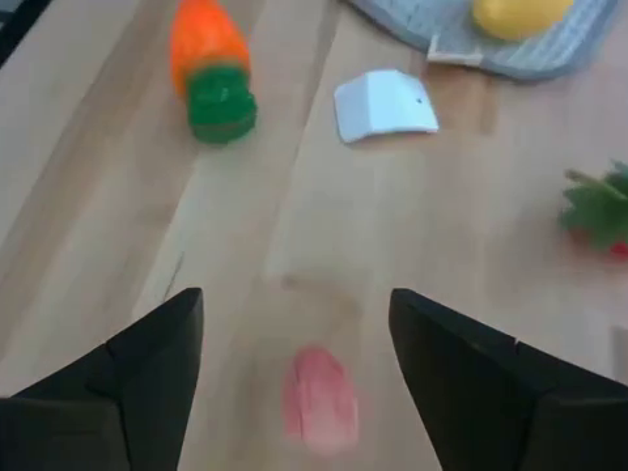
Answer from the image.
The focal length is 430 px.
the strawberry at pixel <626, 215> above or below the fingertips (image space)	above
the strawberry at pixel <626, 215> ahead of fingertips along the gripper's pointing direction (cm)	4.8
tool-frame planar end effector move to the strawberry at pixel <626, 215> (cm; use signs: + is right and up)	(11.7, 0.9)
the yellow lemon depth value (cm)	19.7
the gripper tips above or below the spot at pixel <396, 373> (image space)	above
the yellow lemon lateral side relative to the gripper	right
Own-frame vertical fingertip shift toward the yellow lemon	up
